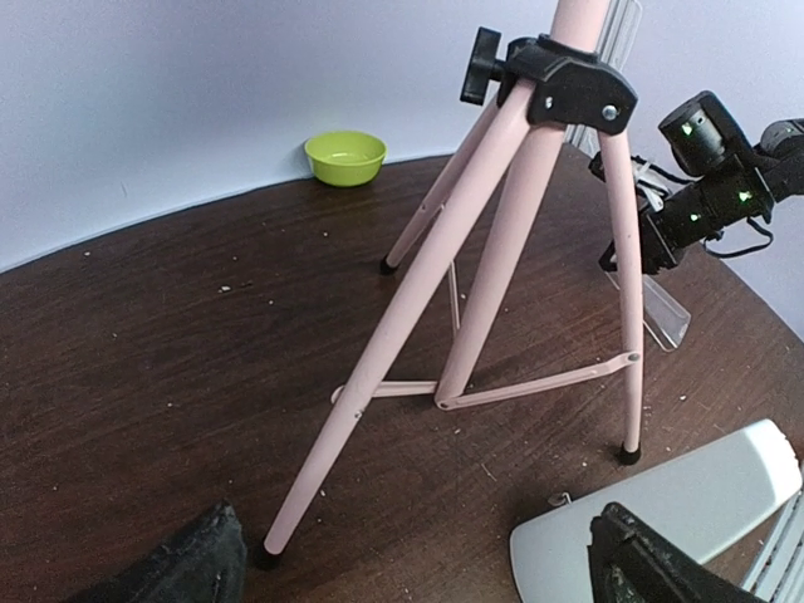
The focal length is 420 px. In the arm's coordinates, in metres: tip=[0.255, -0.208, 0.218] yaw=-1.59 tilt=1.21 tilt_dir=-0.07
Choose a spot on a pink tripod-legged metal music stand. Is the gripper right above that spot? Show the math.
Pink tripod-legged metal music stand: pixel (504, 141)
Where the gripper would land: below the picture
Error right in the picture ≈ 0.024 m
Error up in the picture ≈ 0.117 m
Picture right, in the arm's axes = (cos(yaw), sin(yaw)) = (cos(-1.59), sin(-1.59)) = (-0.019, -1.000)
Picture up, in the arm's axes = (-sin(yaw), cos(yaw)) = (1.000, -0.019)
Move = error right * picture right + error up * picture up = 0.024 * (-0.019, -1.000) + 0.117 * (1.000, -0.019) = (0.117, -0.026) m
New position = tip + move = (0.255, -0.208) + (0.117, -0.026) = (0.372, -0.234) m
Distance to move = sqrt(0.117^2 + (-0.026)^2) = 0.120 m
Lined up (within 0.02 m)? 0.120 >= 0.02, so no
